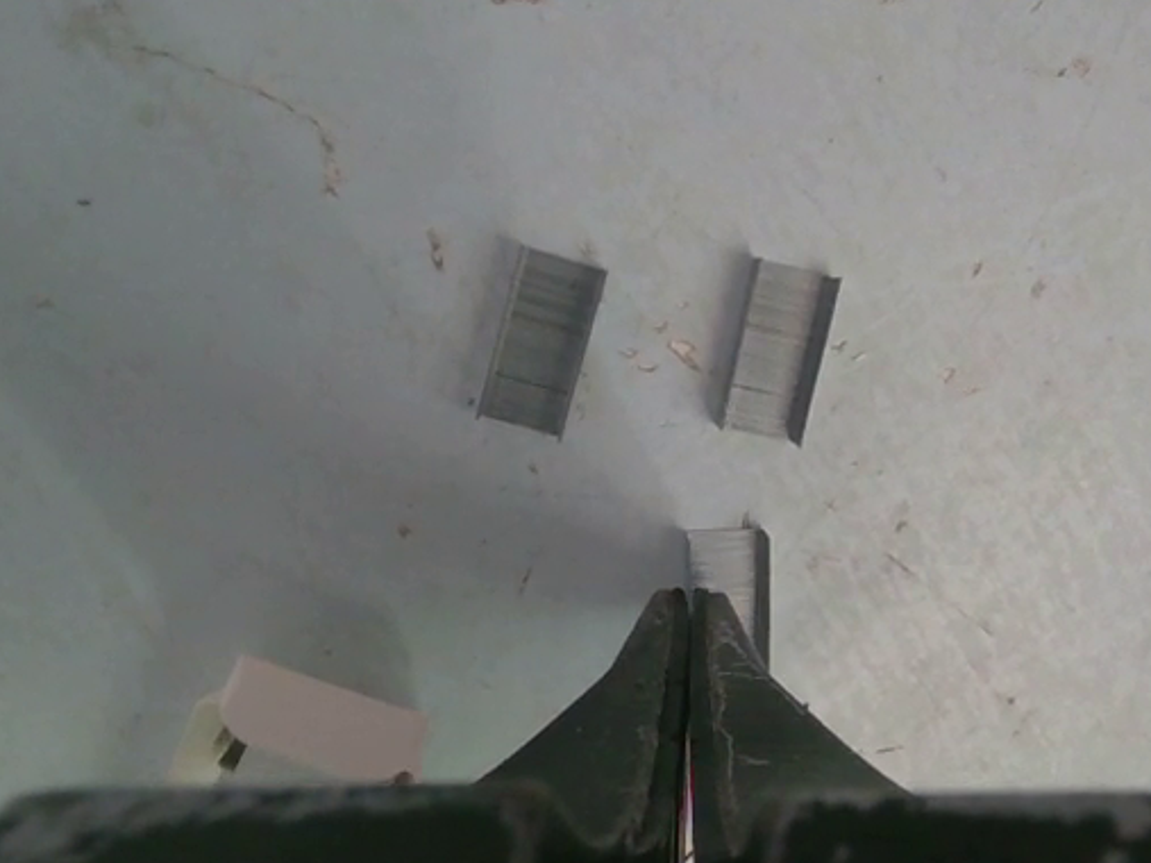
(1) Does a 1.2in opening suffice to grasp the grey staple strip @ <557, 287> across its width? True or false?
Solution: True.
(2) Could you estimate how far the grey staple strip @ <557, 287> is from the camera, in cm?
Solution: Close to 14.5cm.
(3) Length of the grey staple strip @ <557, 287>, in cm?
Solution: 2.5cm, roughly.
